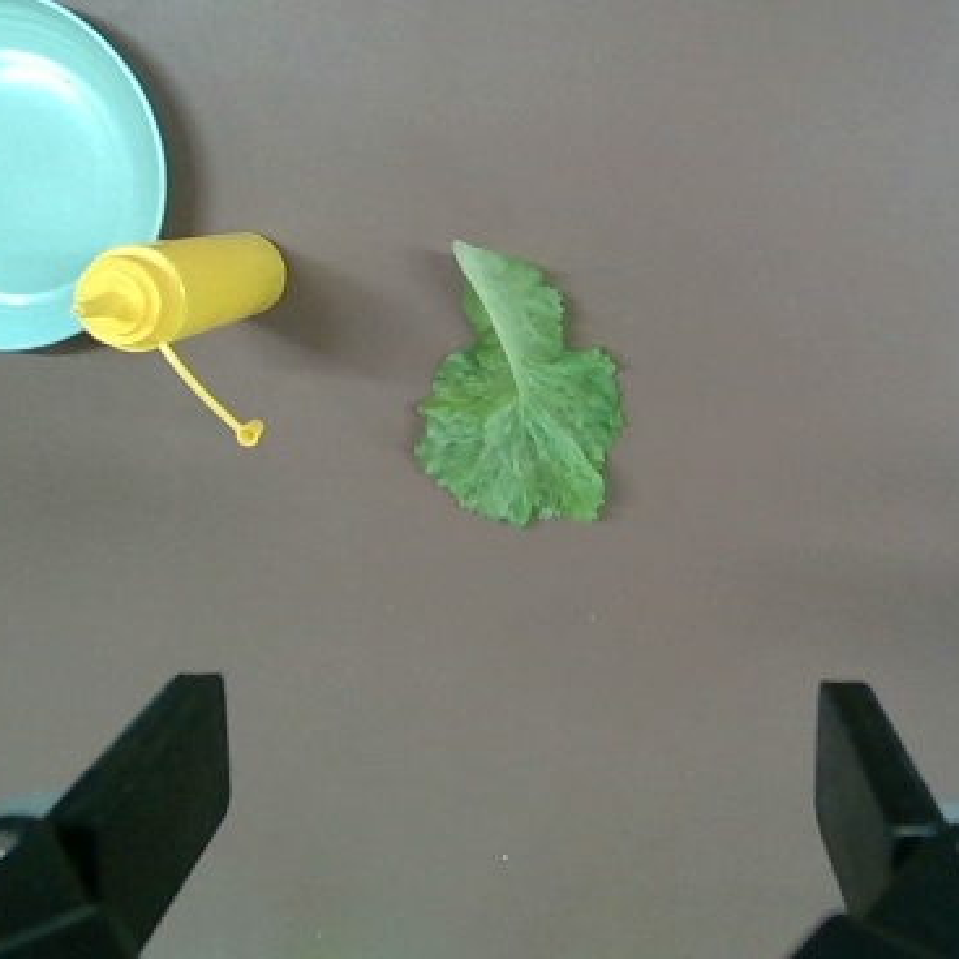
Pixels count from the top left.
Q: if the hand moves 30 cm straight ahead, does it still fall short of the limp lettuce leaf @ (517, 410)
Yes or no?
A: Yes
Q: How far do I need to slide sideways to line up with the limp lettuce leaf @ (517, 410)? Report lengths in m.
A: 0.030 m to the left
